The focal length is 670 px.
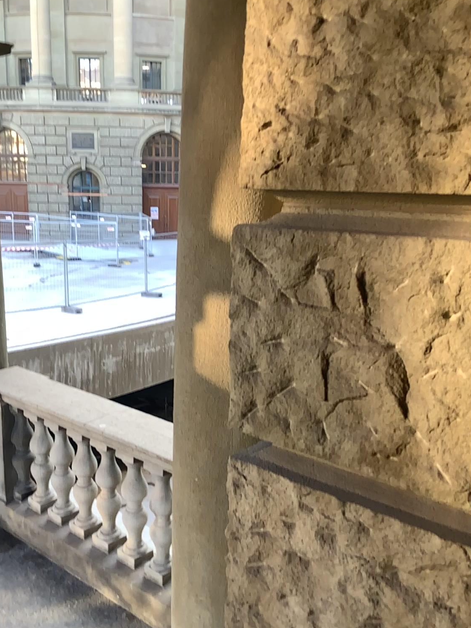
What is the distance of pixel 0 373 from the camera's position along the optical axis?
174 inches

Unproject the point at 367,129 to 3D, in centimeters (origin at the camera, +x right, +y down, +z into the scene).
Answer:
(22, -31, 116)

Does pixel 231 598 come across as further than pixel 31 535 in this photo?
No

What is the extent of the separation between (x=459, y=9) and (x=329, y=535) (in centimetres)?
96

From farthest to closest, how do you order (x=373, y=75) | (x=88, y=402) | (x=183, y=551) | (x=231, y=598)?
(x=88, y=402)
(x=183, y=551)
(x=231, y=598)
(x=373, y=75)

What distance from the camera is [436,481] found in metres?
1.15

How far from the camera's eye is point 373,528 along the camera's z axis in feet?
4.13

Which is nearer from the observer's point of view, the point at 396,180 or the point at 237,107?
the point at 396,180

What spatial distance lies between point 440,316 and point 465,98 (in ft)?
1.12

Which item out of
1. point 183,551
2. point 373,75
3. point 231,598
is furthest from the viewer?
point 183,551

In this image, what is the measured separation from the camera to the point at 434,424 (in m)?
1.14

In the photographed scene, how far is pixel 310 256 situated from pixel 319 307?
3.8 inches

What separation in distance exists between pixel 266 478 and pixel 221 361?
22.7 inches

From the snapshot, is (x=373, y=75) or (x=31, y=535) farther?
(x=31, y=535)

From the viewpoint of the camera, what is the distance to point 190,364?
203 centimetres

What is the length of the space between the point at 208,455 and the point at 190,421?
121 mm

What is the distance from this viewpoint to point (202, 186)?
6.35ft

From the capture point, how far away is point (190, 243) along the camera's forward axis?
198 centimetres

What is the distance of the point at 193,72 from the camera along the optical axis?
1894 millimetres

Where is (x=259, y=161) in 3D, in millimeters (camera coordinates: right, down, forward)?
(47, -296, 1311)

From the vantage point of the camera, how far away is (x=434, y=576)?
1.19 meters

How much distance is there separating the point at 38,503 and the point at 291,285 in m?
3.47

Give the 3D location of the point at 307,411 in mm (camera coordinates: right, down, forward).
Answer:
(141, 192, 1319)
